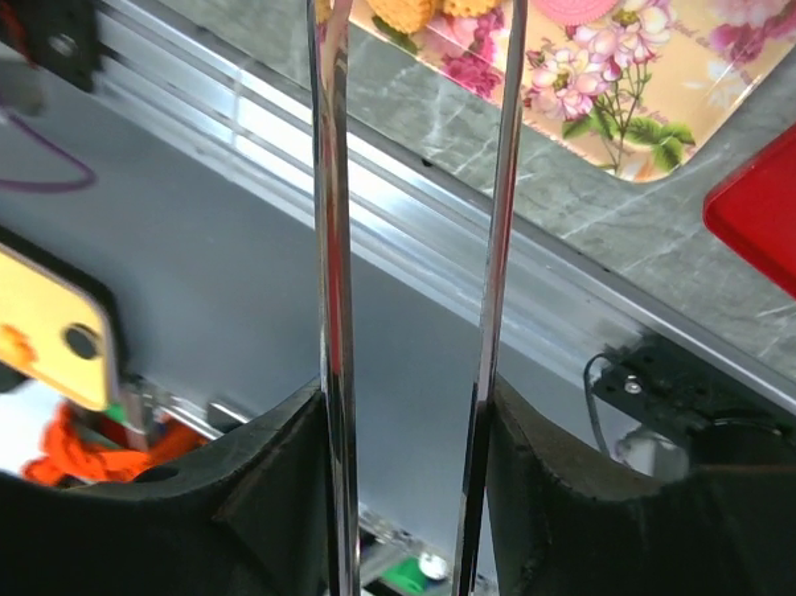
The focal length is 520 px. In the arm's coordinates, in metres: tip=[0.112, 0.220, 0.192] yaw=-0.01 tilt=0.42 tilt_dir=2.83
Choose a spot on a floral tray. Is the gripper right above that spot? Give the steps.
Floral tray: pixel (632, 89)
Going straight down, the gripper lands at: (550, 145)
Gap right in the picture ≈ 0.032 m
Gap up in the picture ≈ 0.027 m
Picture right, in the arm's axes = (cos(yaw), sin(yaw)) = (cos(-0.01), sin(-0.01)) = (1.000, -0.010)
Picture up, in the arm's axes = (-sin(yaw), cos(yaw)) = (0.010, 1.000)
Move = gap right × picture right + gap up × picture up = 0.032 × (1.000, -0.010) + 0.027 × (0.010, 1.000) = (0.032, 0.027) m
Target = tip + move = (0.112, 0.220) + (0.032, 0.027) = (0.144, 0.247) m
Length of the move = √(0.032² + 0.027²) = 0.042 m
Lined up (within 0.02 m)? 0.042 ≥ 0.02, so no
